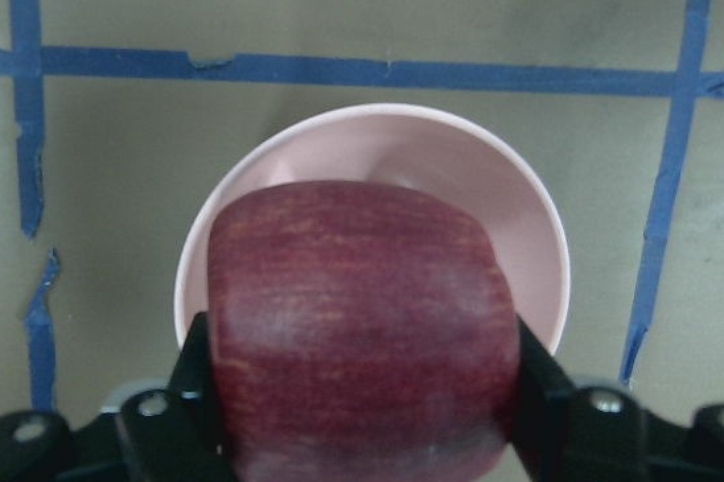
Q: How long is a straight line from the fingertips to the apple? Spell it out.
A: four centimetres
